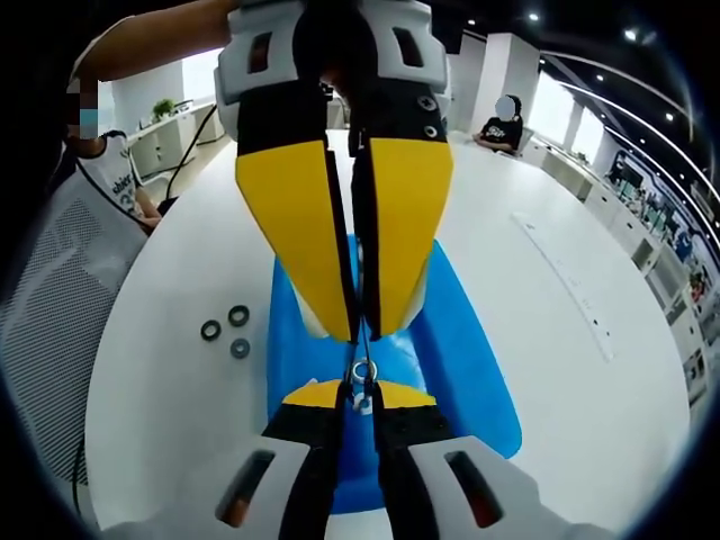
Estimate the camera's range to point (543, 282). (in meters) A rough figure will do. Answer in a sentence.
The camera sees point (543, 282) at a depth of 0.24 m.

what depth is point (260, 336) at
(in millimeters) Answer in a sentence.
Point (260, 336) appears at a camera distance of 166 mm.

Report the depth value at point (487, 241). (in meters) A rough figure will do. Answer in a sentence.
Point (487, 241) sits 0.28 m from the camera.

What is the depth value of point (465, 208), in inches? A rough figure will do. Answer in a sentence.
Relative to the camera, point (465, 208) sits at a depth of 13 in.

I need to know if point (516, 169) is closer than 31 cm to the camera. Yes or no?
No

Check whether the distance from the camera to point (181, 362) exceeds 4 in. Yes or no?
Yes

